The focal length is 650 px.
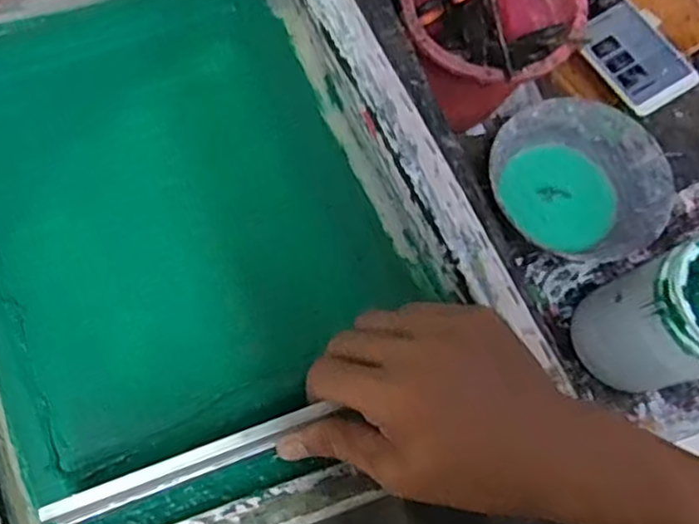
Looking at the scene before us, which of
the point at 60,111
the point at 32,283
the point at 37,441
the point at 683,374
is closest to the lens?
the point at 37,441

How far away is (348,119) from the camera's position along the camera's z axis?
0.490 metres

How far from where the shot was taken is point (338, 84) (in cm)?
49.2

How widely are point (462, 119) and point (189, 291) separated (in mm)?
359

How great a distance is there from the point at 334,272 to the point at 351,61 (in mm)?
144

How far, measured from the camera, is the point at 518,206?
0.693 m

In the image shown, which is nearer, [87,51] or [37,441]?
[37,441]

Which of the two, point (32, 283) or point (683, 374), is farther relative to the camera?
point (683, 374)

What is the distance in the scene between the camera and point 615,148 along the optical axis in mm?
692

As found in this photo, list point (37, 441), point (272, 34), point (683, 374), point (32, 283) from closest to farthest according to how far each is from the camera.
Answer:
1. point (37, 441)
2. point (32, 283)
3. point (272, 34)
4. point (683, 374)

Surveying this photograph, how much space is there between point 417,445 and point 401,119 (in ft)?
0.796

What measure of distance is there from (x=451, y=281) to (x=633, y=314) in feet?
0.679

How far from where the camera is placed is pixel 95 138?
0.436 m

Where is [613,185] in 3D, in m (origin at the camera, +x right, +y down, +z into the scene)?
(0.229, -0.065, 0.690)

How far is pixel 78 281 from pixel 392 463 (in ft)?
0.777

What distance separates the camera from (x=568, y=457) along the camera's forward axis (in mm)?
291

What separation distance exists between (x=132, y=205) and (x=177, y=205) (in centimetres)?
3.1

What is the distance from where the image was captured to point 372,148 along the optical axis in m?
0.481

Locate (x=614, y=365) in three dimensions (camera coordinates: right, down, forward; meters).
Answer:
(0.210, 0.092, 0.611)

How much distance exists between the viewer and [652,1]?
792 millimetres

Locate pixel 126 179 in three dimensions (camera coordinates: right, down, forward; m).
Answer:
(-0.156, -0.057, 0.435)

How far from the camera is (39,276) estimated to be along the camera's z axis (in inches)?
15.56

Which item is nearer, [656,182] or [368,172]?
[368,172]
